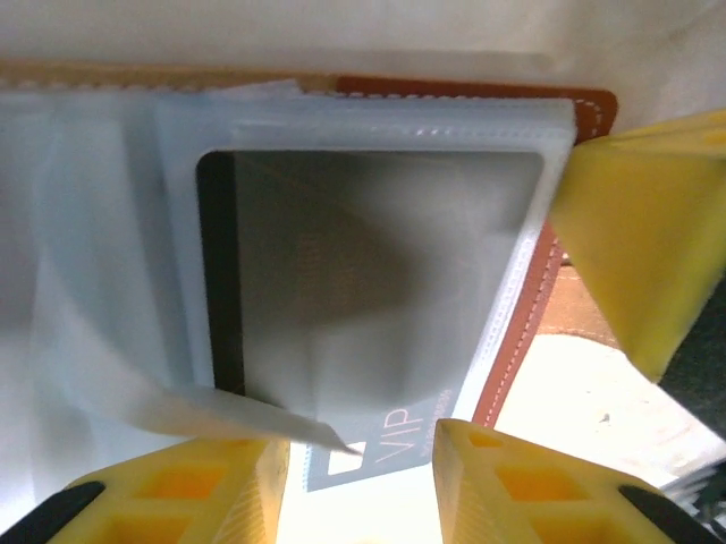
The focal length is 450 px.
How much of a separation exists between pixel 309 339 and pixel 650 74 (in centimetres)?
8.4

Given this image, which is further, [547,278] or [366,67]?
[547,278]

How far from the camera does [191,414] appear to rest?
0.253 ft

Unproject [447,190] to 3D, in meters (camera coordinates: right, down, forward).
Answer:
(0.015, -0.014, 0.075)

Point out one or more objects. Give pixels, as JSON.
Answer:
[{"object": "credit card", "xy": [391, 448]}]

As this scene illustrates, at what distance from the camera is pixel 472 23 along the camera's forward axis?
0.229ft

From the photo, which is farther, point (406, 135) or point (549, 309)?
point (549, 309)

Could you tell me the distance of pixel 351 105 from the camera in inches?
2.52

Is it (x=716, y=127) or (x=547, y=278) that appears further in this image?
(x=547, y=278)

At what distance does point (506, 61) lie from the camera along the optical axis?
75mm

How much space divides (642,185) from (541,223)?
26 mm

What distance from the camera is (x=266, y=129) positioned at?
58mm

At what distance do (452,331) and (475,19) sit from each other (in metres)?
0.06

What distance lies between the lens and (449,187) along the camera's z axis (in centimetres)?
7.5

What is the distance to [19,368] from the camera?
7.4 cm

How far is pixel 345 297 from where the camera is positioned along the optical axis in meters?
0.08

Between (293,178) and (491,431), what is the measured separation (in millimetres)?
58

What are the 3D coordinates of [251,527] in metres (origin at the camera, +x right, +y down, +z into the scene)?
(-0.016, 0.039, 0.069)
